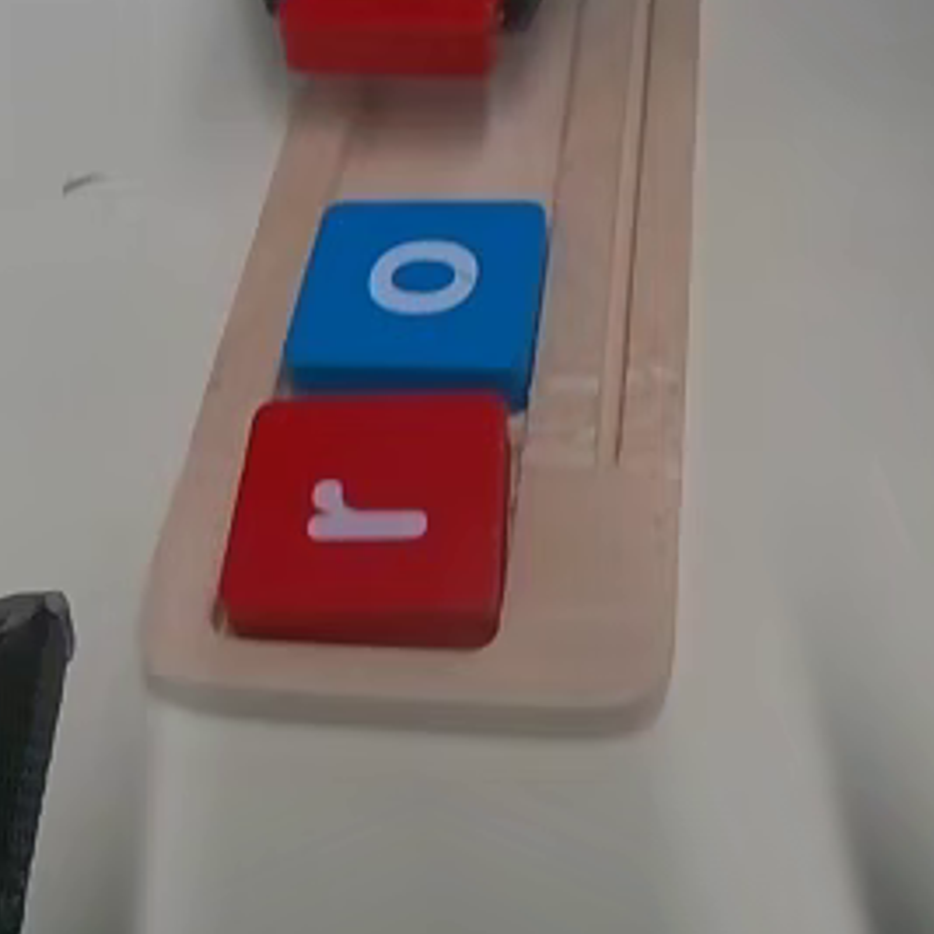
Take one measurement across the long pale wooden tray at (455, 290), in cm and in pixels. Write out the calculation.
Actual size ≈ 5.7 cm
Edge pixels: (242, 282), (686, 300)
Size in pixels = sqrt((686 - 242)^2 + (300 - 282)^2) = 444 px
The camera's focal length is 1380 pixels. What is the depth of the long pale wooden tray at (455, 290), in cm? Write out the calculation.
Distance = focal length * actual size / size in pixels = 1380 * 5.7 / 444 = 17.7 cm
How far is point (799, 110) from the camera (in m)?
0.201
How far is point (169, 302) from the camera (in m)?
0.189
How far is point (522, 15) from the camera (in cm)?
19.7
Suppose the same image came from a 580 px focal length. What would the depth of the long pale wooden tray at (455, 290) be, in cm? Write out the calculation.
Distance = focal length * actual size / size in pixels = 580 * 5.7 / 444 = 7.4 cm
